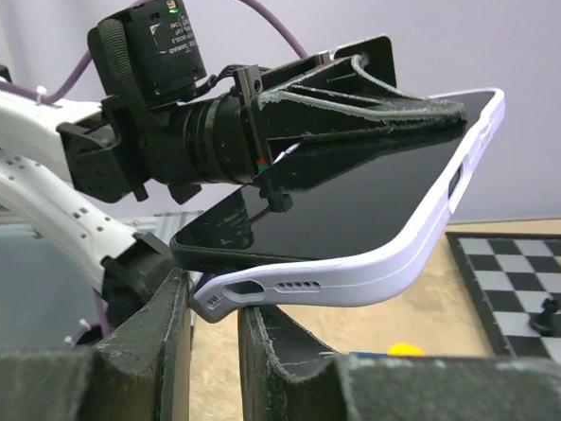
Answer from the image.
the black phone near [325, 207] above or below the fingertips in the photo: above
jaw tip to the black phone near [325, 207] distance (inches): 2.2
